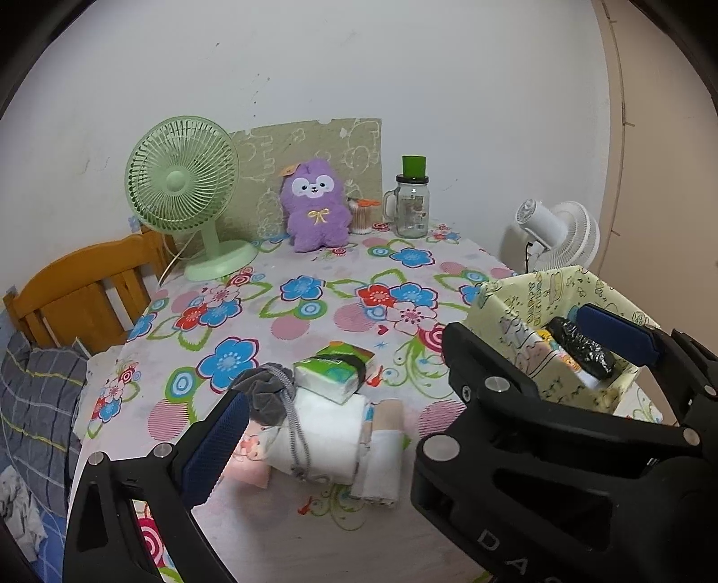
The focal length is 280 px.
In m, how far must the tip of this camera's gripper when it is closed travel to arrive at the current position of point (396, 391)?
0.145

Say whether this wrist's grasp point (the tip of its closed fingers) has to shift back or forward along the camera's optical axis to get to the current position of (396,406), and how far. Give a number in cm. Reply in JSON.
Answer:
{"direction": "forward", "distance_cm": 10.0}

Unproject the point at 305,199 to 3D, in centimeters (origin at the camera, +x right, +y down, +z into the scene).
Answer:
(-11.7, -23.6, 52.8)

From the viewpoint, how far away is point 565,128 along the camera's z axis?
630 millimetres

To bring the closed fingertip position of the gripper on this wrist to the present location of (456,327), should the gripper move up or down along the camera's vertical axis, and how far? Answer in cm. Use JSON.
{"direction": "up", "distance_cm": 2.9}

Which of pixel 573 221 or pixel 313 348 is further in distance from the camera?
pixel 573 221

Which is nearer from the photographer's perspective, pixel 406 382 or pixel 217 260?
pixel 406 382

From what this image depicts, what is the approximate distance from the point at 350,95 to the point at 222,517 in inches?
30.16

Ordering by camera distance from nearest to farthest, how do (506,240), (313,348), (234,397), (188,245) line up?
(234,397)
(313,348)
(188,245)
(506,240)

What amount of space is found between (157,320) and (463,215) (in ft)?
2.680

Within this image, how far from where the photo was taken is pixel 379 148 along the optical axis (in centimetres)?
59.9

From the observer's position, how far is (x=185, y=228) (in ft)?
1.310

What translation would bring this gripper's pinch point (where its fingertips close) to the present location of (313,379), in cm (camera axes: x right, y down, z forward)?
(-4.2, 2.2, 10.1)

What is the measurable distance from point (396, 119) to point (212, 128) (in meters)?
0.443

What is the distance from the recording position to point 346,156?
0.593m

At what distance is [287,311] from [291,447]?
0.765 feet

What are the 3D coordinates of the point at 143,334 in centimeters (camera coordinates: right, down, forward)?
(-35.9, 3.4, 34.8)

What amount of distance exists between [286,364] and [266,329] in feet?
0.249

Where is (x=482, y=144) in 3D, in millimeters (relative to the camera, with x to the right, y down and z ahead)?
(350, -493, 638)

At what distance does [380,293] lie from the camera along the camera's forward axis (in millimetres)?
412

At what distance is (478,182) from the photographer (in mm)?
705

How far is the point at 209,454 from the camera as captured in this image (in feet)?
0.240

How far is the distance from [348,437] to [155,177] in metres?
0.468

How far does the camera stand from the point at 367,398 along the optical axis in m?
0.248

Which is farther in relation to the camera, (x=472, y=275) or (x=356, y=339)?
(x=472, y=275)

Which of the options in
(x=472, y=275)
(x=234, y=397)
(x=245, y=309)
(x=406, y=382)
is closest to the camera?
(x=234, y=397)

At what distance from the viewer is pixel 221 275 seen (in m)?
0.490
